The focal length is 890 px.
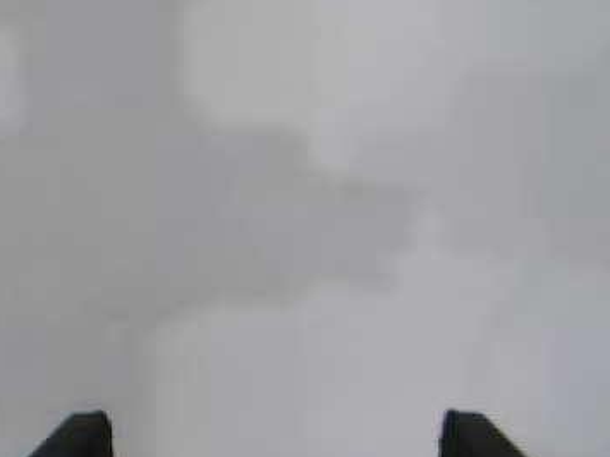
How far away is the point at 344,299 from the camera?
11.68 inches

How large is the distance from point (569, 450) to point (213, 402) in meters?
0.127

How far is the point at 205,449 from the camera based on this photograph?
306 millimetres

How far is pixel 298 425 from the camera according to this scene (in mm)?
306

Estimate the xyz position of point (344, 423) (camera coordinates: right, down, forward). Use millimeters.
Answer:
(14, 68, 307)

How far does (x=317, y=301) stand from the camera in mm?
296

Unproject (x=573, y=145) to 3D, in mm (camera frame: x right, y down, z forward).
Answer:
(86, -26, 289)

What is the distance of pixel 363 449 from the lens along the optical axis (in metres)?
0.310

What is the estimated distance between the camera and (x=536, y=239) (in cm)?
29.6

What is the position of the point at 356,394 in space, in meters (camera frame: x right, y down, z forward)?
(0.018, 0.057, 0.305)

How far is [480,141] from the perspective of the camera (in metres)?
0.287

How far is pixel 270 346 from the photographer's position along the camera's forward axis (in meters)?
0.299

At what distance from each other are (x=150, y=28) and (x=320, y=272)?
94mm

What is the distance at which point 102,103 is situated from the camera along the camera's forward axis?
0.275m

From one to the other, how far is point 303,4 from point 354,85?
2.9cm

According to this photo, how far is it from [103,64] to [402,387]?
14.6cm

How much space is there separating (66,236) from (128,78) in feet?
0.179

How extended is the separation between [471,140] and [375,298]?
60mm
